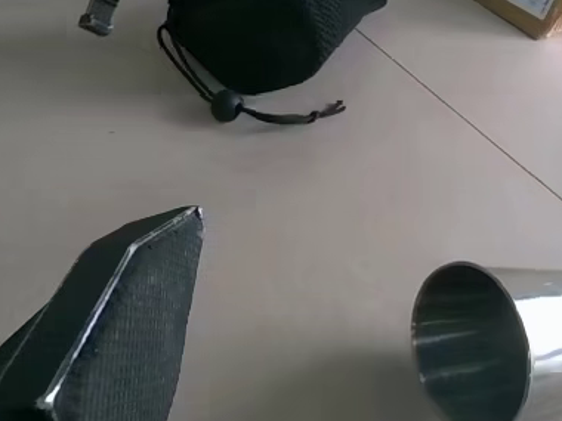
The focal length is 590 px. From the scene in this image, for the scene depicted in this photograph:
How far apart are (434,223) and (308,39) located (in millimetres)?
110

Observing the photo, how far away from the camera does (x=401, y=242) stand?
0.259m

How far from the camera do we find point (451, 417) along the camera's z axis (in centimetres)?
20.0

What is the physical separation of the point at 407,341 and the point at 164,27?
20.7 centimetres

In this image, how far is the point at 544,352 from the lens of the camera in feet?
0.588

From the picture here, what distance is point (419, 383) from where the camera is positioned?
21.1 centimetres

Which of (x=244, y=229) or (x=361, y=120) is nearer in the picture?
(x=244, y=229)

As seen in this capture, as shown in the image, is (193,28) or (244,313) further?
(193,28)

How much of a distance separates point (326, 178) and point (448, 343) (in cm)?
9.9

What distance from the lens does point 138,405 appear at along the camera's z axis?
3.00 inches

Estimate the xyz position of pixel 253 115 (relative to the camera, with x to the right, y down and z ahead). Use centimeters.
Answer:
(-1.3, -4.8, 29.4)

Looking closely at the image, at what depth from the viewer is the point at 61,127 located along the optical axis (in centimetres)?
25.9

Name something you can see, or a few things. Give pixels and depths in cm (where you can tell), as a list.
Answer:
- black drawstring pouch (265, 18): 28.6 cm
- metal cup (515, 344)

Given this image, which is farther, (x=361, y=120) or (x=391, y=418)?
(x=361, y=120)

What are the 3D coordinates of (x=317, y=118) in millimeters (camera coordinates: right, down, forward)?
(19, -48, 304)

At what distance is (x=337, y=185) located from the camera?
27.6 cm

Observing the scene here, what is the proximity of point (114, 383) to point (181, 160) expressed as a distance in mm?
199

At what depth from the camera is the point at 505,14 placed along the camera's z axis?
0.438 meters
